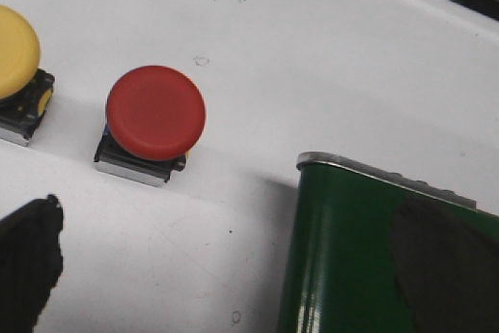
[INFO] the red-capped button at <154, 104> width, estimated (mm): 38
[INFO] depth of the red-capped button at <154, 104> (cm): 18.3
